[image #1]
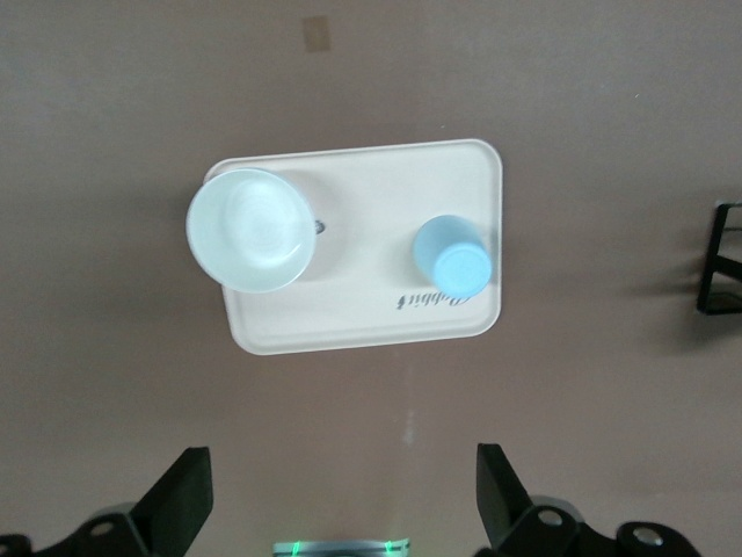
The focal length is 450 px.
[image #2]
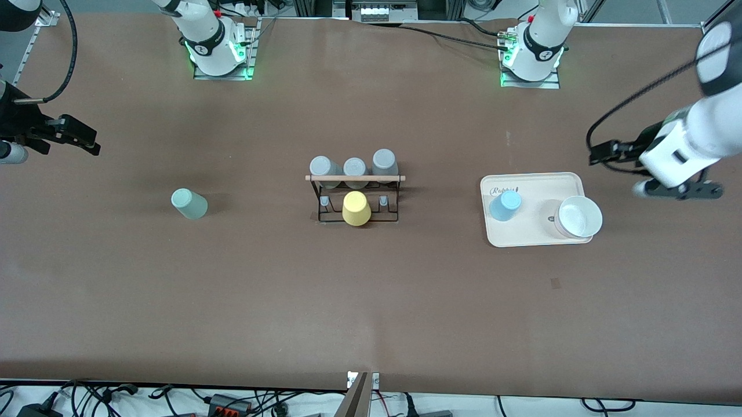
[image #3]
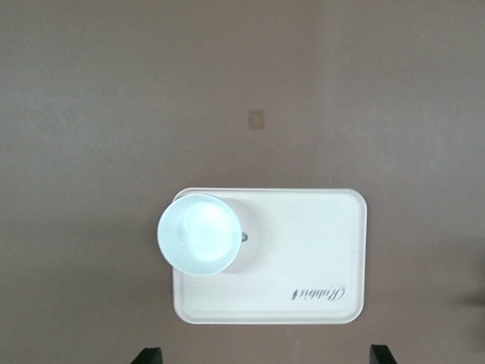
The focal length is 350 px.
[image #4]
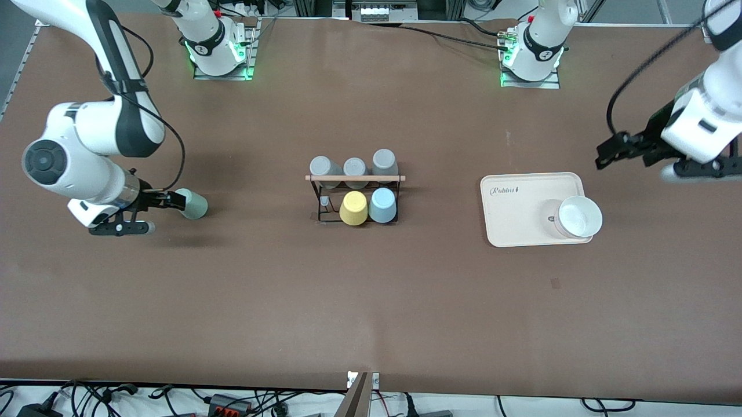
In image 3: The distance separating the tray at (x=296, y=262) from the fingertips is 40 cm.
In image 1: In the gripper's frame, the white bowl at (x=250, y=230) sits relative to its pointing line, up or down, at 9 cm up.
